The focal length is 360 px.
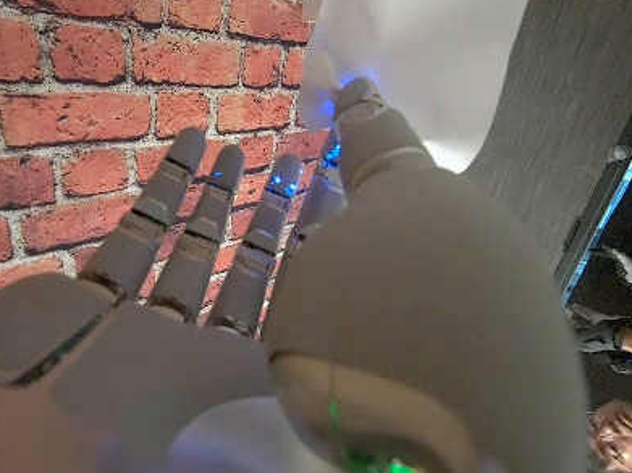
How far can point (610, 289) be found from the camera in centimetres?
165.4

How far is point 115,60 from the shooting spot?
0.419m

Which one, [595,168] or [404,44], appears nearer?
[404,44]

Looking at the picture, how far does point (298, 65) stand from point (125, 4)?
0.322 m

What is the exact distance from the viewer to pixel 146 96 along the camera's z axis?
46.3 cm

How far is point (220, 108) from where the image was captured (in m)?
0.564

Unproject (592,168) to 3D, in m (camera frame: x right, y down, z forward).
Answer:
(1.062, -0.245, 1.617)

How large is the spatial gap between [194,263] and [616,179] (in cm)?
186.8

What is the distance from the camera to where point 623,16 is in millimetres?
1465

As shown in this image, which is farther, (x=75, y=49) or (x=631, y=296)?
(x=631, y=296)

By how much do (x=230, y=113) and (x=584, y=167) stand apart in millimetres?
1582

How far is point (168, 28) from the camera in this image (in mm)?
459

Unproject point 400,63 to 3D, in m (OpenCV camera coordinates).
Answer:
(0.030, -0.060, 0.142)

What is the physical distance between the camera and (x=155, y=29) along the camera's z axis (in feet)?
1.462

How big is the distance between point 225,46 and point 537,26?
4.998ft

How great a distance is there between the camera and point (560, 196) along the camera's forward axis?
169.3 centimetres

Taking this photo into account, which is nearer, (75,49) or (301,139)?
(75,49)

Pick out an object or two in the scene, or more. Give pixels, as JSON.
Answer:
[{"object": "paper", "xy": [429, 36]}]
